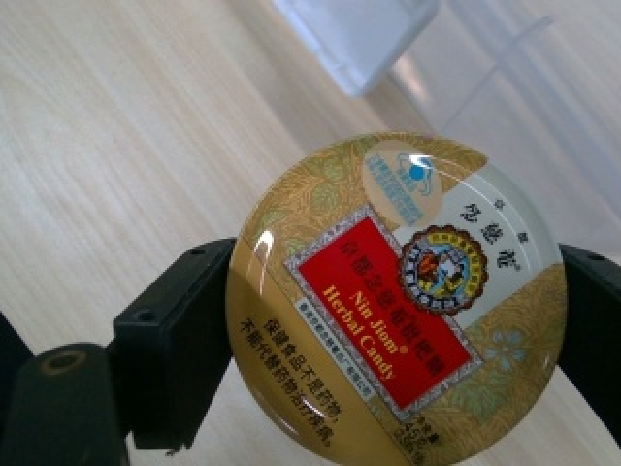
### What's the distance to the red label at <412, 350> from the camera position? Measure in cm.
7.3 cm

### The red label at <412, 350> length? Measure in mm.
31 mm

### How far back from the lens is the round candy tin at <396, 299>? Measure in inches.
2.9 in

